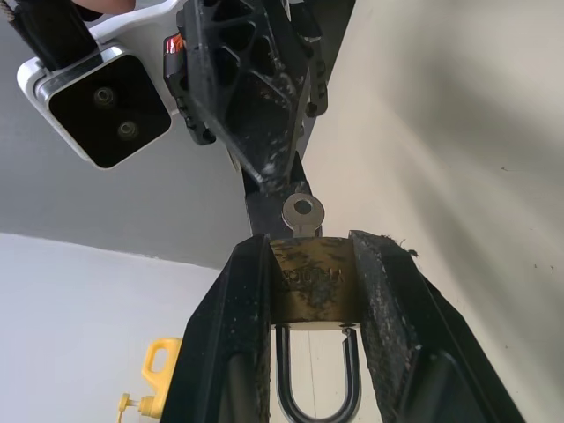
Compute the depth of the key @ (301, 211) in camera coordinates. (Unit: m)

0.101m

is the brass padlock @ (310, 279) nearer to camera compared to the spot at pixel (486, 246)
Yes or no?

yes

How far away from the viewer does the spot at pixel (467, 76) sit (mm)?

221mm

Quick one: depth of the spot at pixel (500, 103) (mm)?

188mm

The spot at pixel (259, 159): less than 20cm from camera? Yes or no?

yes

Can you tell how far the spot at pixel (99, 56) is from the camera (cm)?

13.0cm

